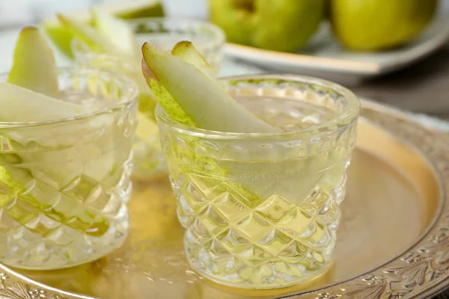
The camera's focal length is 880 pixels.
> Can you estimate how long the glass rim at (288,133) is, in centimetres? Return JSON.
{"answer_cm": 8.1}
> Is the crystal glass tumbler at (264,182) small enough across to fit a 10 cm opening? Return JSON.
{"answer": true}
